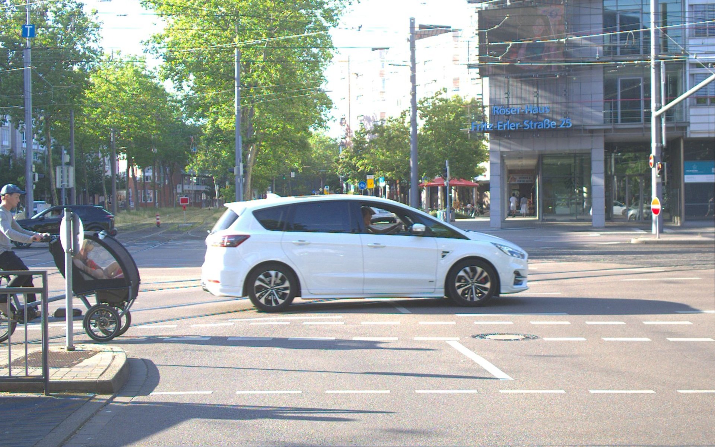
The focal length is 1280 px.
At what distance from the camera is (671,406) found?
9695 millimetres

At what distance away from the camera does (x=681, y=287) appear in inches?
857

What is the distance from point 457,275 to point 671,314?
301 cm

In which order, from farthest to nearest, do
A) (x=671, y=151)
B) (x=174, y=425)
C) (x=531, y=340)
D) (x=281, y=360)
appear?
(x=671, y=151) → (x=531, y=340) → (x=281, y=360) → (x=174, y=425)

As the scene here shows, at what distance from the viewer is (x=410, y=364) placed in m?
12.1

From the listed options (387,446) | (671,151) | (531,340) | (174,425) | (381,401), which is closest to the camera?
(387,446)

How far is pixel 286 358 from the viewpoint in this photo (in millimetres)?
12586

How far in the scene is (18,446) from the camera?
7969 millimetres

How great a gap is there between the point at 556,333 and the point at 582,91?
4950 cm

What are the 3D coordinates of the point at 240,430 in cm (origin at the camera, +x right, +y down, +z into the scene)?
(-78, 143, 868)

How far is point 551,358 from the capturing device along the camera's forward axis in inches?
501

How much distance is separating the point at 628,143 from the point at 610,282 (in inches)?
1805

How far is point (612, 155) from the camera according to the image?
62.5 m

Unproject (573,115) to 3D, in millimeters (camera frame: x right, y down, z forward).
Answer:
(10816, -5093, 63266)

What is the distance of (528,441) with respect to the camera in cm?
816

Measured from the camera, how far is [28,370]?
1086cm

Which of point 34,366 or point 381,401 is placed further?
point 34,366

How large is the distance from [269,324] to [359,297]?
7.51ft

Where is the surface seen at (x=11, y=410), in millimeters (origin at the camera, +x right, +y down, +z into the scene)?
(-2545, 1407, 9441)

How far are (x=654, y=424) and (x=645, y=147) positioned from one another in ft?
198

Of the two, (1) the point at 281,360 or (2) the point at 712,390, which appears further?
(1) the point at 281,360

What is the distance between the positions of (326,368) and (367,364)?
47cm

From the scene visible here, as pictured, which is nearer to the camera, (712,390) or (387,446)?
(387,446)
